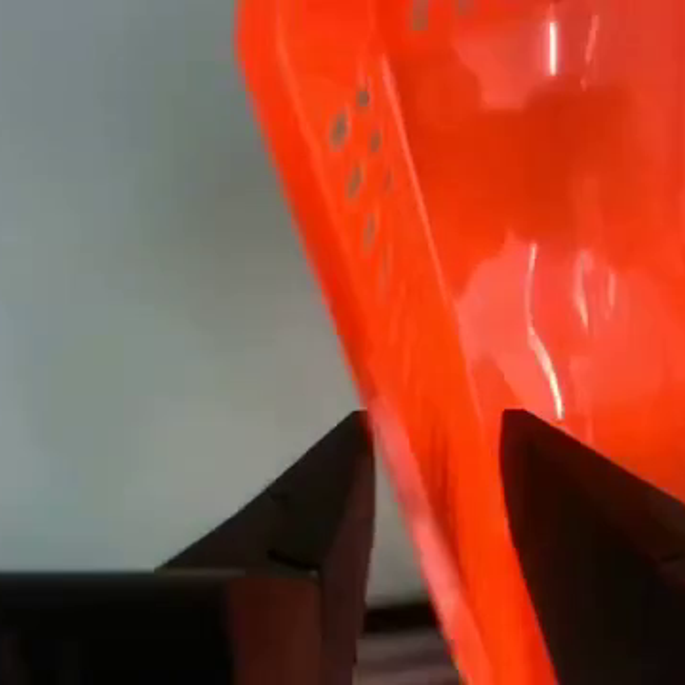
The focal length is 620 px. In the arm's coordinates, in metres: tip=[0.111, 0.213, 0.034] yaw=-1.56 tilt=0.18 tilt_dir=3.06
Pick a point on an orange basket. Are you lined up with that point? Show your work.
Orange basket: pixel (645, 198)
Spot straight below the gripper: (451, 407)
Error right in the image ≈ 0.039 m
Error up in the image ≈ 0.032 m
Image right, in the arm's axes = (cos(yaw), sin(yaw)) = (cos(-1.56), sin(-1.56)) = (0.011, -1.000)
Image up, in the arm's axes = (-sin(yaw), cos(yaw)) = (1.000, 0.011)
Move = error right × image right + error up × image up = 0.039 × (0.011, -1.000) + 0.032 × (1.000, 0.011) = (0.032, -0.039) m
Goal = tip + move = (0.111, 0.213) + (0.032, -0.039) = (0.143, 0.174) m
Length of the move = √(0.032² + (-0.039)²) = 0.050 m
Lined up (within 0.02 m)? 0.050 ≥ 0.02, so no
